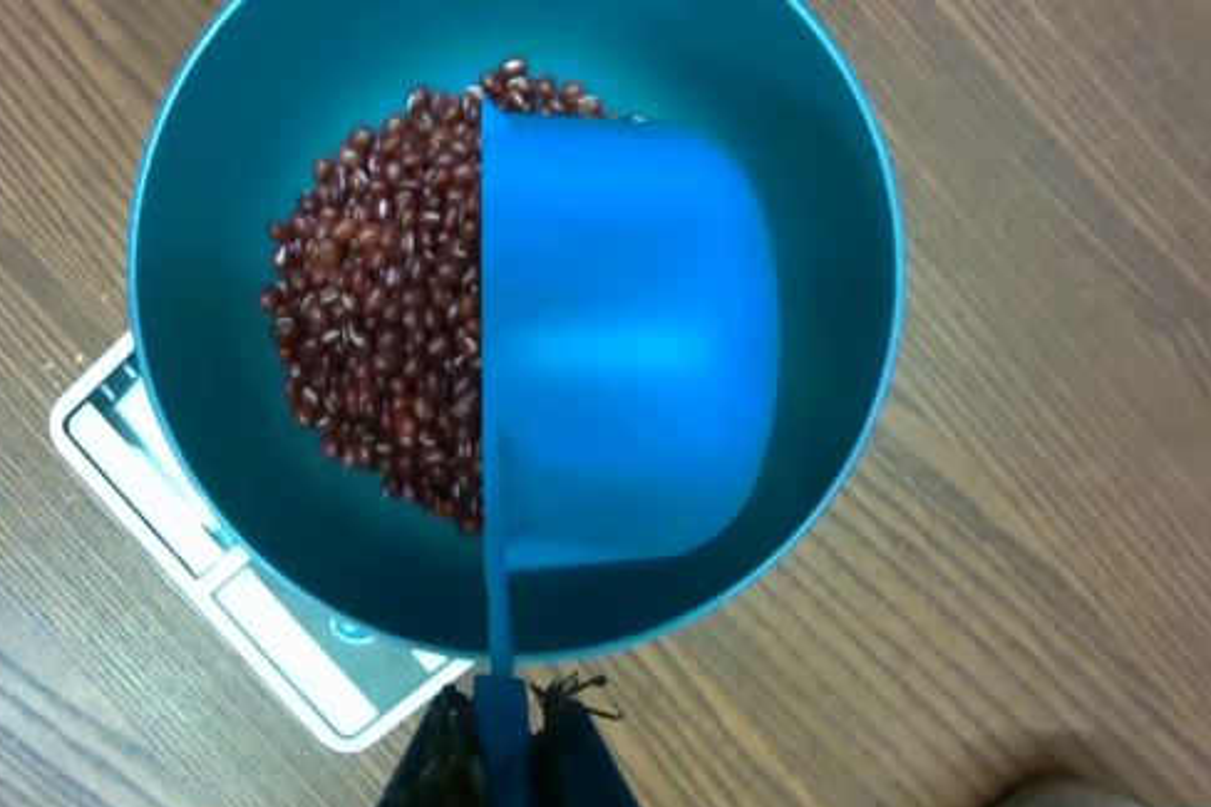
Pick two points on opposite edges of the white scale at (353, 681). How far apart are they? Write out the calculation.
Physical size ~ 15.3 cm
Edges: (71, 387), (407, 714)
Size in pixels = sqrt((407 - 71)**2 + (714 - 387)**2) = 469 px
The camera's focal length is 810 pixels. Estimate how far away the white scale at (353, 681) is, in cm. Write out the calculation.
Distance from the camera = focal length * physical size / size in pixels = 810 * 15.3 / 469 = 26.4 cm
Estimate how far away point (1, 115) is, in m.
0.27
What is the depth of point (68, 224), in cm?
26.9
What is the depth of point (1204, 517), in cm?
28.3
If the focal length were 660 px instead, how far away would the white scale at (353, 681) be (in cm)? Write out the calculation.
Distance from the camera = focal length * physical size / size in pixels = 660 * 15.3 / 469 = 21.5 cm
